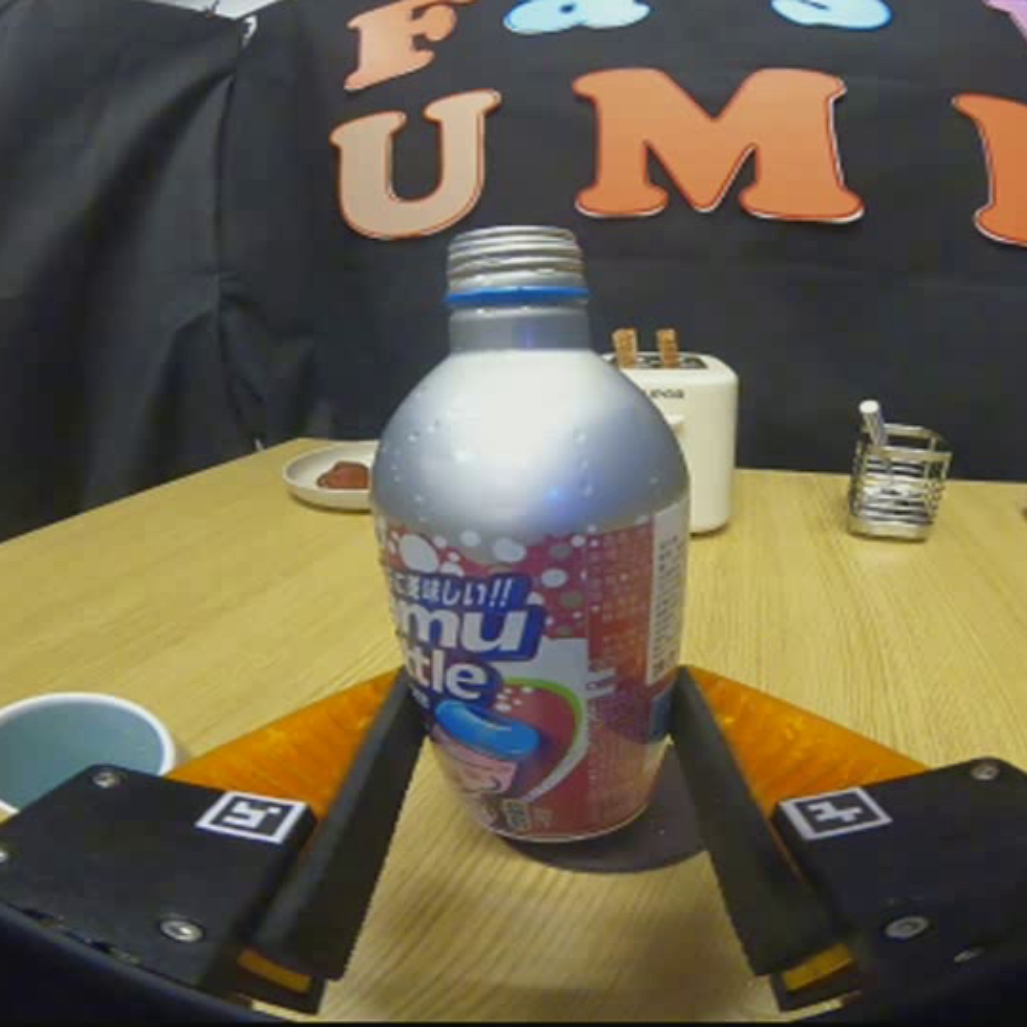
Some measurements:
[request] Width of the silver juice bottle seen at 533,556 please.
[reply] ~58 mm
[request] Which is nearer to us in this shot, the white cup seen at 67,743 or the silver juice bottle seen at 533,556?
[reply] The silver juice bottle
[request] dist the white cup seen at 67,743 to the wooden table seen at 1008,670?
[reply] ~488 mm
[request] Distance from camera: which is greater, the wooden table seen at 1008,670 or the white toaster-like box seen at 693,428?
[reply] The white toaster-like box
